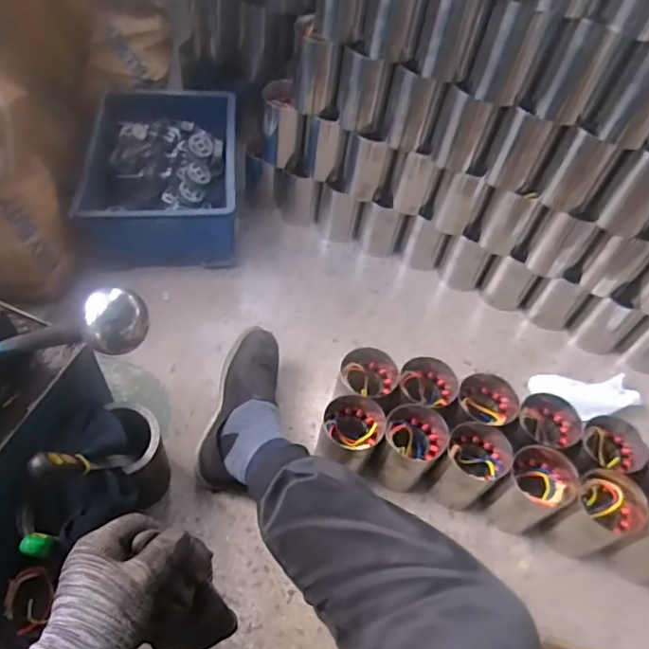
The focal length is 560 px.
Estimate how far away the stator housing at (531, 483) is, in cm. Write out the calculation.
Endpoints: (559, 451), (509, 533)
True size ≈ 15.0 cm
Apparent size = √((559 - 509)² + (533 - 451)²) = 96 px
Distance = focal length · true size / apparent size = 560 · 15.0 / 96 = 87.5 cm
